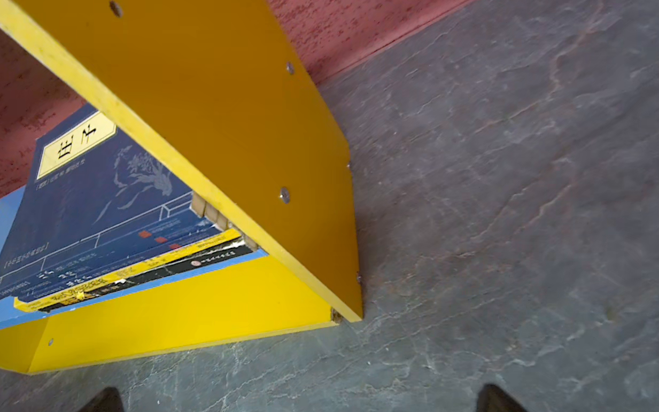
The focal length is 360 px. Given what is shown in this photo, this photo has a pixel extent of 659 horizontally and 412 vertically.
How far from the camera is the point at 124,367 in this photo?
1.350 feet

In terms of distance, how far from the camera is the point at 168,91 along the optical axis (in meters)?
0.152

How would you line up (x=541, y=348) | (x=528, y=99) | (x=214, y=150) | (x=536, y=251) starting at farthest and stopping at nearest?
1. (x=528, y=99)
2. (x=536, y=251)
3. (x=541, y=348)
4. (x=214, y=150)

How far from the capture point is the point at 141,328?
0.412 m

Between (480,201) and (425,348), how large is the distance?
127mm

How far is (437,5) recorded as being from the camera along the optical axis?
49.2 cm

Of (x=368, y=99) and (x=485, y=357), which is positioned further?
(x=368, y=99)

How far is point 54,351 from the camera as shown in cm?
46.7

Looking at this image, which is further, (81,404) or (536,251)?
(81,404)

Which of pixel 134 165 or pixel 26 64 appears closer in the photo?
pixel 134 165

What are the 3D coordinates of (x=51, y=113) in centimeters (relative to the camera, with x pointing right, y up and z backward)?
(-43.3, 13.6, -51.7)

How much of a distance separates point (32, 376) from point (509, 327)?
613 mm

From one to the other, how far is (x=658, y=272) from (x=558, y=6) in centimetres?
27.5

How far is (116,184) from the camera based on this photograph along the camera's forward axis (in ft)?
0.706

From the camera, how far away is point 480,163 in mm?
347

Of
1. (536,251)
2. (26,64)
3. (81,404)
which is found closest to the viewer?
(536,251)

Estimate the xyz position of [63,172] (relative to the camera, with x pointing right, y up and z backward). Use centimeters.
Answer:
(-20.1, 2.3, -25.1)

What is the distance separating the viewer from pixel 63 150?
0.265 metres

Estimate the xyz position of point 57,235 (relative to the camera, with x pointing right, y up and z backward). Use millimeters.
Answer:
(-175, -18, -214)

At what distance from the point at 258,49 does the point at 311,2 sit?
249mm

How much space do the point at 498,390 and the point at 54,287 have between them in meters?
0.266

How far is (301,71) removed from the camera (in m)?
0.336

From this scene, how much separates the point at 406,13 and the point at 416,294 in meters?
0.364
